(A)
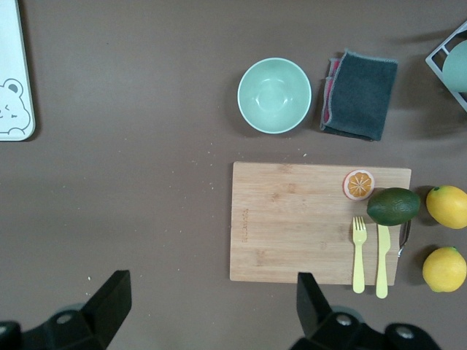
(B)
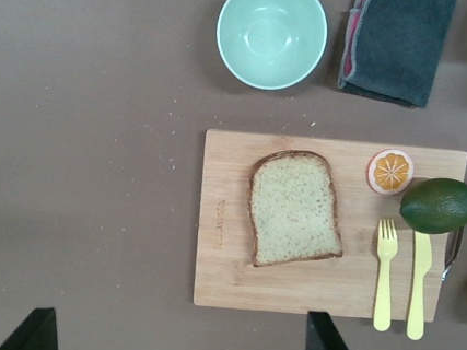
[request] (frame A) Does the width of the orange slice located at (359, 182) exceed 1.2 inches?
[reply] yes
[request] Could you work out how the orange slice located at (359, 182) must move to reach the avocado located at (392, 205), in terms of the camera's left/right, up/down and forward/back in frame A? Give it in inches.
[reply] right 1.4 inches / down 1.5 inches / back 1.9 inches
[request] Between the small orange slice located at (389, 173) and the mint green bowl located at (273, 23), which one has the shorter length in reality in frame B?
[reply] the small orange slice
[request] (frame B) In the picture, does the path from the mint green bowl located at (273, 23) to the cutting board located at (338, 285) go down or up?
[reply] down
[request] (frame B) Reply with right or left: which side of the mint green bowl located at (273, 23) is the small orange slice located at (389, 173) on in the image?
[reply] right
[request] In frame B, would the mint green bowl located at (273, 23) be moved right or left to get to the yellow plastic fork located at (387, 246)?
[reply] right
